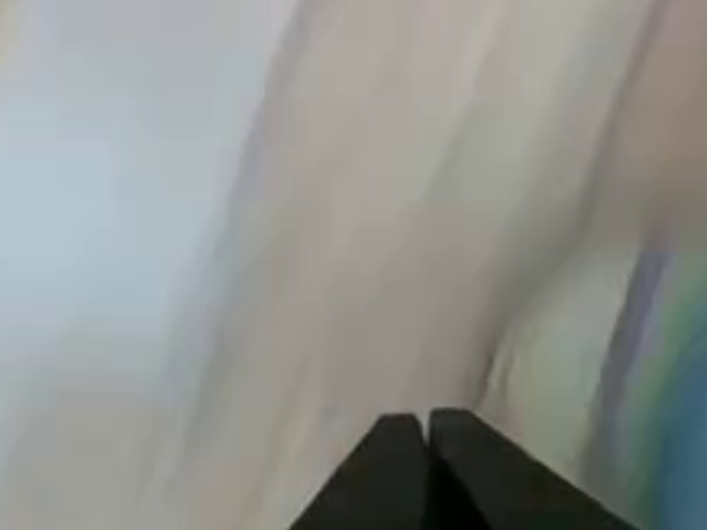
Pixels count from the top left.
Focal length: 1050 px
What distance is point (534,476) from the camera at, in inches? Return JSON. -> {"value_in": 3.4}
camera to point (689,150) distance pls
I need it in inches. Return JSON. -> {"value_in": 6.8}
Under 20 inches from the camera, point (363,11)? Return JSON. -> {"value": true}
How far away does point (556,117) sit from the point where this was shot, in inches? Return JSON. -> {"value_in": 6.8}
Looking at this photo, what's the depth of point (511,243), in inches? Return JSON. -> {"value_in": 6.7}
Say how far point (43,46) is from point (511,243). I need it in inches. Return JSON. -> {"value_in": 3.2}
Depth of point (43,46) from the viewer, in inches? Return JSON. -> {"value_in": 6.6}
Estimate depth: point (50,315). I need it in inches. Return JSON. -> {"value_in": 6.5}
